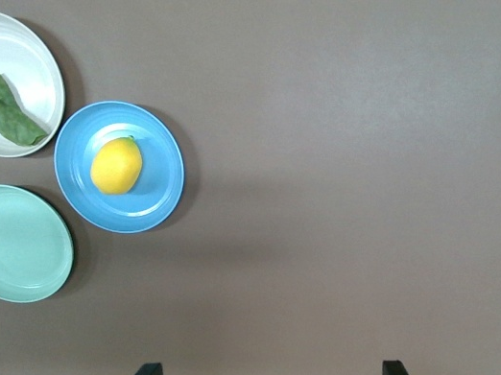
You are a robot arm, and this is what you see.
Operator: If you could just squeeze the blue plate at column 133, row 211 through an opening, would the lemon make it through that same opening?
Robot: Yes.
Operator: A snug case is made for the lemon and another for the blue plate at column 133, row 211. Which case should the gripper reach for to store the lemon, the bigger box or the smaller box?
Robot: The smaller box.
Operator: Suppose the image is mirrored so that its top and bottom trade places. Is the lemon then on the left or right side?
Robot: Left.
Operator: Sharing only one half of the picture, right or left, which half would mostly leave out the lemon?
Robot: Right.
